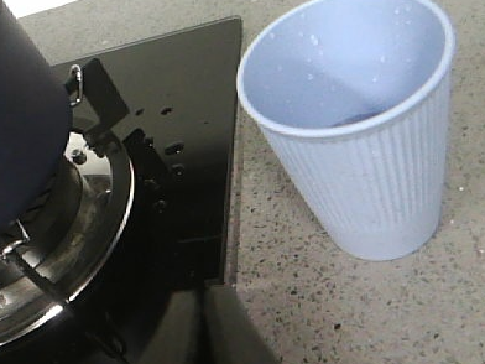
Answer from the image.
Q: Looking at this photo, what's the depth of the cup in inches? Number only.
A: 11.4
Q: How much should the hand move up or down, in its own frame, to line up with the cup in inches?
A: 0.3 up
Q: what's the side-to-side gap from the fingers to the cup
Use inches.
A: 2.6 to the right
